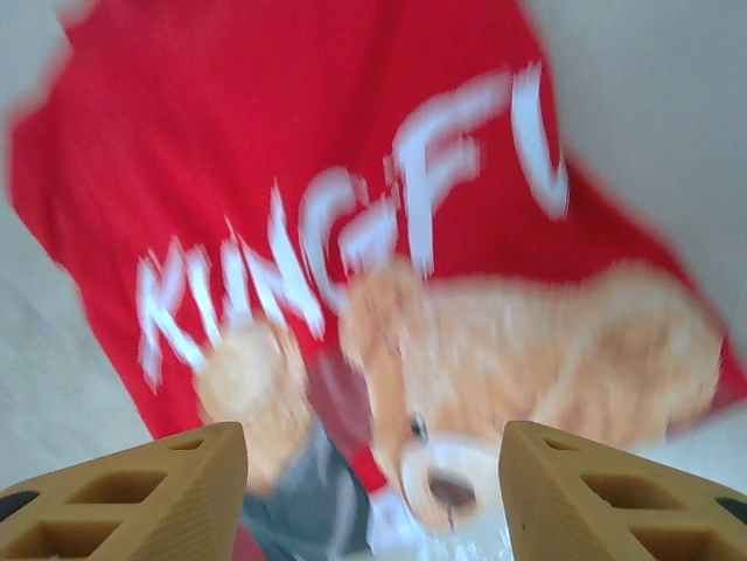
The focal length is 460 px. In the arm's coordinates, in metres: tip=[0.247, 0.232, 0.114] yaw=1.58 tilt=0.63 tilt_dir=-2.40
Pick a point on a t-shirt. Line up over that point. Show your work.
T-shirt: pixel (320, 216)
Where the gripper would land: (484, 359)
Gap right in the image: about -0.070 m
Gap up in the image: about 0.060 m
Image right, in the arm's axes = (cos(yaw), sin(yaw)) = (cos(1.58), sin(1.58)) = (-0.009, 1.000)
Image up, in the arm's axes = (-sin(yaw), cos(yaw)) = (-1.000, -0.009)
Move = gap right * image right + gap up * image up = -0.070 * (-0.009, 1.000) + 0.060 * (-1.000, -0.009) = (-0.059, -0.071) m
Target = tip + move = (0.247, 0.232) + (-0.059, -0.071) = (0.188, 0.161) m
Distance to move = sqrt((-0.059)^2 + (-0.071)^2) = 0.092 m
Lined up before the move (within 0.02 m)? 0.092 >= 0.02, so no
